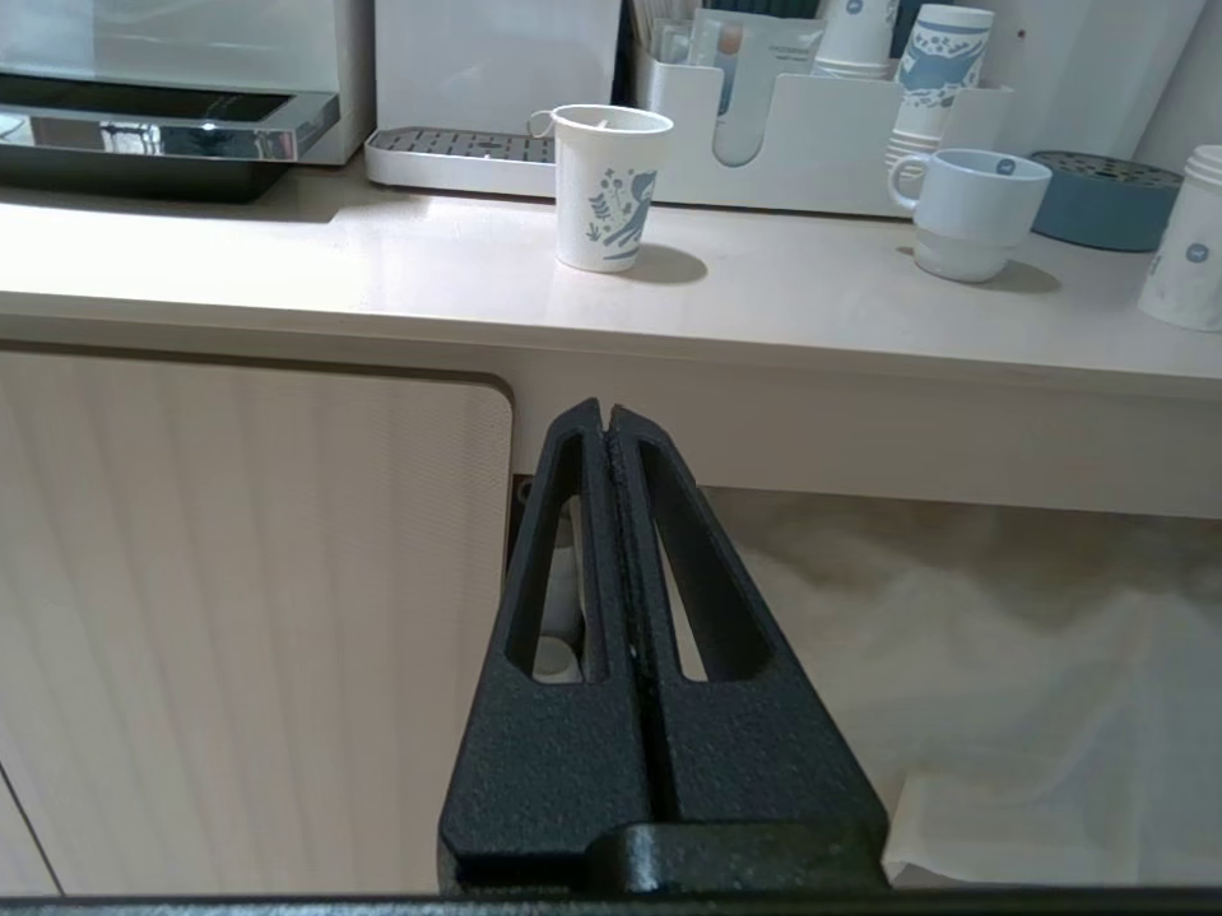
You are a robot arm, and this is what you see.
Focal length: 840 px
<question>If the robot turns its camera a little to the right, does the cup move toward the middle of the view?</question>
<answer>yes</answer>
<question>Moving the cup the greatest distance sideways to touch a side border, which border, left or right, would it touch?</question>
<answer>left</answer>
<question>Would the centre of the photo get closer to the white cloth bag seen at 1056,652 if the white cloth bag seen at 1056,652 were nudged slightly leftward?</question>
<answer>yes</answer>
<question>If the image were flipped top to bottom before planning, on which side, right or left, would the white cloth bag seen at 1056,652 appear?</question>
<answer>right</answer>
